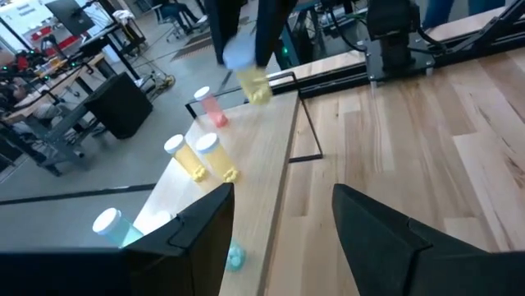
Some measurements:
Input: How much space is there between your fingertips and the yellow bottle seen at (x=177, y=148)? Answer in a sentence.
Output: The fingertips are 233 mm from the yellow bottle seen at (x=177, y=148).
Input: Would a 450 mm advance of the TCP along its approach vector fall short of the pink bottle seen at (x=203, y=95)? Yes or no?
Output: no
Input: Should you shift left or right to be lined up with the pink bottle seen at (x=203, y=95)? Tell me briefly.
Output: Left!
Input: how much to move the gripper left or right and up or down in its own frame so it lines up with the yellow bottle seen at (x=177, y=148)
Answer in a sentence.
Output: The alignment correction needed for the yellow bottle seen at (x=177, y=148) in the gripper's own frame is 113 mm to the left and 49 mm down.
